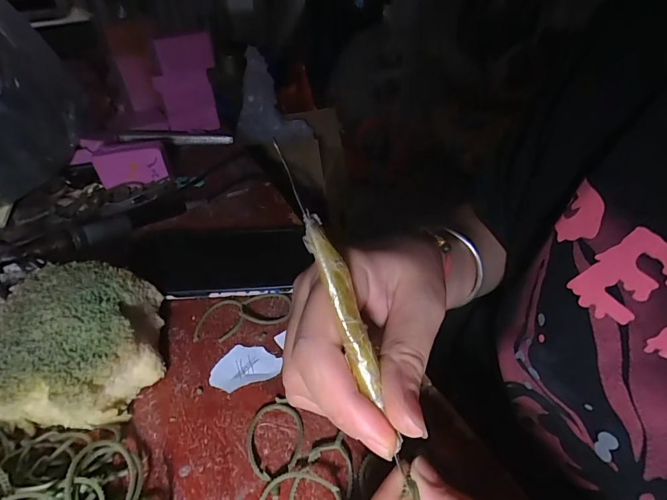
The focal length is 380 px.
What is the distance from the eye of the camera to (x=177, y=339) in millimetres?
282

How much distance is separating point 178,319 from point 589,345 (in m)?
0.27

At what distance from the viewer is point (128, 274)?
0.888ft

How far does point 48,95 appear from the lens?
0.38 m

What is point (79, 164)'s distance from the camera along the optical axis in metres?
0.44

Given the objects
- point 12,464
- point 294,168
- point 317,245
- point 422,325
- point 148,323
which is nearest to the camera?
point 317,245

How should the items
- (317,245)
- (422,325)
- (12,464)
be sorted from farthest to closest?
(12,464), (422,325), (317,245)

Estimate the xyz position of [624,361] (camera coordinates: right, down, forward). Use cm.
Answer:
(14.5, 5.5, 18.9)

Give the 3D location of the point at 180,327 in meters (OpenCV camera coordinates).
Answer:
(-0.118, 0.060, 0.291)

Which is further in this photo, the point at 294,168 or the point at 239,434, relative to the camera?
the point at 294,168

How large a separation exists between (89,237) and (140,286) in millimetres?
92

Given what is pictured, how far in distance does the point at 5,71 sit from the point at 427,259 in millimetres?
403

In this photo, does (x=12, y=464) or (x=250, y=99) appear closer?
(x=12, y=464)

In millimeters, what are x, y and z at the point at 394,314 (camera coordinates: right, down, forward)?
(28, 29, 173)

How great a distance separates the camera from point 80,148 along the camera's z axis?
436mm

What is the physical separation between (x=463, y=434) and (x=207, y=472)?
151 mm

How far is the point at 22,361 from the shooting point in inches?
8.67

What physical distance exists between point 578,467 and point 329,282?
19.5 cm

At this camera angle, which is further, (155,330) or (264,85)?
(264,85)

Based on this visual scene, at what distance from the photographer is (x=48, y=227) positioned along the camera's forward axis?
1.273 ft

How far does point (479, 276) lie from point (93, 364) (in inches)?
10.26

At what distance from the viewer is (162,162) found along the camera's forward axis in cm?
42.5

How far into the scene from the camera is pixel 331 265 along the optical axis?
0.14m
